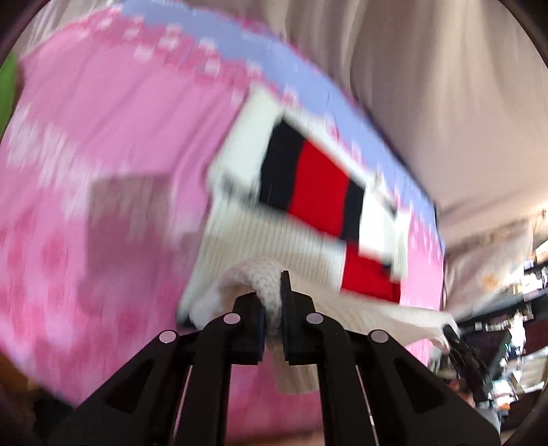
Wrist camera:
Euclidean the pink patterned sheet at pixel column 113, row 144–point column 149, row 193 ... 7.8 cm
point column 149, row 193 distance to camera ... 19.1 cm
viewer distance to the pink patterned sheet at pixel column 113, row 144 ... 17.3 cm
point column 336, row 82 camera depth ... 48.0 cm
